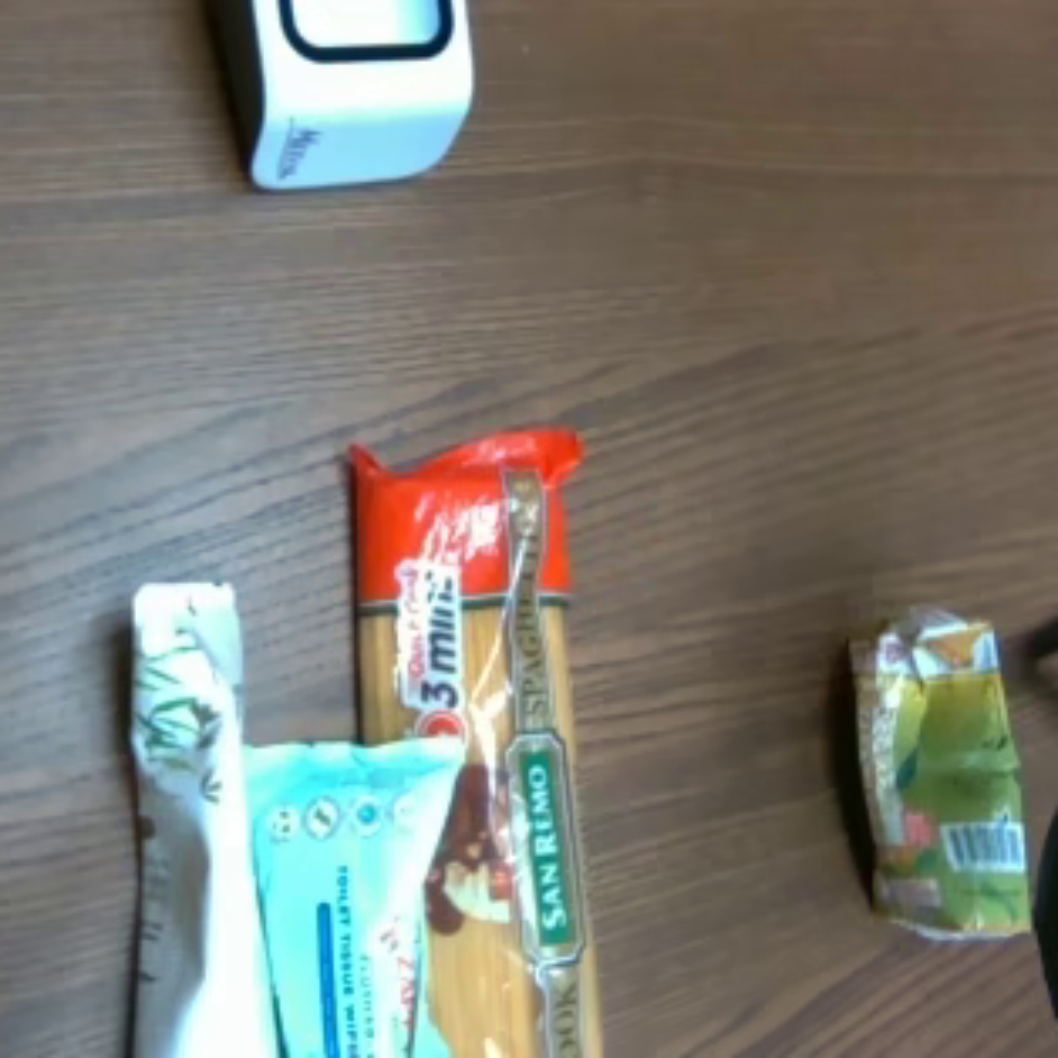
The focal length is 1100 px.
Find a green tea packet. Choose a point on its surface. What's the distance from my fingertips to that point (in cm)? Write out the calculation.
Where the fingertips would meet: pixel (433, 841), depth: about 9.5 cm
Green tea packet: pixel (938, 756), depth: about 44.9 cm
Ahead = object depth - fingertip depth = 44.9 - 9.5 = 35.4 cm
Right of the fingertips: about 20.4 cm
Down from the fingertips: about 9.1 cm
Total distance = sqrt(ahead^2 + right^2 + down^2) = sqrt(35.4^2 + 20.4^2 + 9.1^2) = 41.9 cm
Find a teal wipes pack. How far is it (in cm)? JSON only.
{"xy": [348, 803], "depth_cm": 37.6}
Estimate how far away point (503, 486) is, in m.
0.424
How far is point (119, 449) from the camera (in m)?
0.411
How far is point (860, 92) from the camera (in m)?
0.612
